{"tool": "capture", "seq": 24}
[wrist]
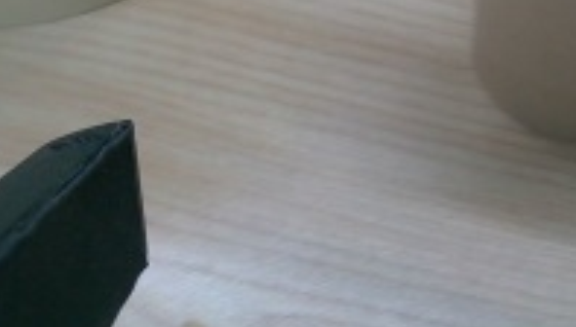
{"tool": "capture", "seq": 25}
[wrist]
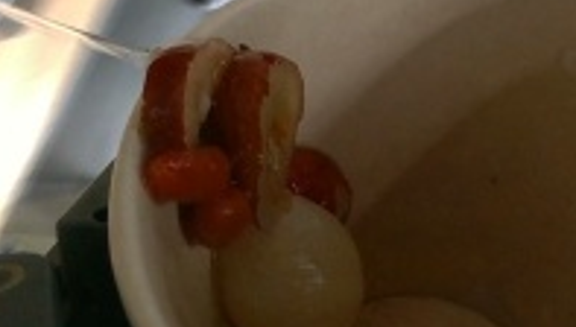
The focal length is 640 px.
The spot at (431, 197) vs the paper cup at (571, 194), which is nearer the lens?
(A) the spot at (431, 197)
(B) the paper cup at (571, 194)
(B) the paper cup at (571, 194)

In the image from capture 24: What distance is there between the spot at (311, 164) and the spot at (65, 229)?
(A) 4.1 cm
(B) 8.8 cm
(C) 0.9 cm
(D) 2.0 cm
(B) 8.8 cm

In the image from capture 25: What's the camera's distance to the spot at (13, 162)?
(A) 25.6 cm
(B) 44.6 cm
(B) 44.6 cm

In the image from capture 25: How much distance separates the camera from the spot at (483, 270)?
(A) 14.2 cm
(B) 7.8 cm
(A) 14.2 cm

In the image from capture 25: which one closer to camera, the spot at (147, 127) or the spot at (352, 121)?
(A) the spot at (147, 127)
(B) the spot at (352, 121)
(A) the spot at (147, 127)

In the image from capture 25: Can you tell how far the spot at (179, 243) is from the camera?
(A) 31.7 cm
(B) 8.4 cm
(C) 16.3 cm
(B) 8.4 cm

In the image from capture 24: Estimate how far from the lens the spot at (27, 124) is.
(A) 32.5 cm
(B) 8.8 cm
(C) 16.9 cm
(C) 16.9 cm

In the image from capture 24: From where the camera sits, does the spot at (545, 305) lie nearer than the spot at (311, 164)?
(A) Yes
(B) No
(A) Yes

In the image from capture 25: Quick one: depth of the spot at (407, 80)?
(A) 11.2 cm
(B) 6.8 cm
(A) 11.2 cm

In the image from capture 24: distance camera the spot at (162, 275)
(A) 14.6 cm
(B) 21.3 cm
(A) 14.6 cm

